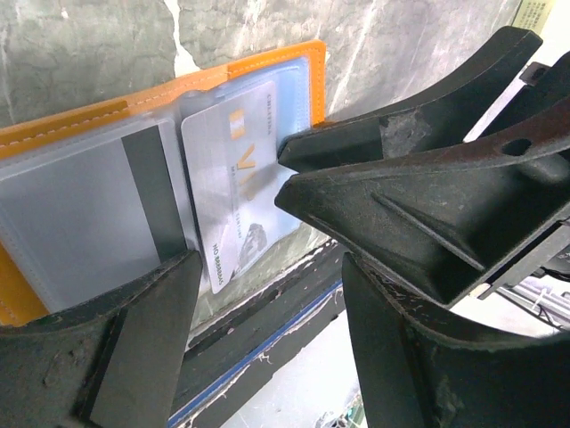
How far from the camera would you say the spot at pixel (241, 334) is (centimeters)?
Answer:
~23.4 cm
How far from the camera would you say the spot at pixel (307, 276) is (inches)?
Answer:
~10.7 in
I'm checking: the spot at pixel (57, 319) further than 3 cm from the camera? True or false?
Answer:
true
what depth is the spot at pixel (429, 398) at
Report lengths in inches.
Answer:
~2.5 in
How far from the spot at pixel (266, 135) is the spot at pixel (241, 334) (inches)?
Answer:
~5.5 in
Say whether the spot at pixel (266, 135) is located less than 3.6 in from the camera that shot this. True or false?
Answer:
false
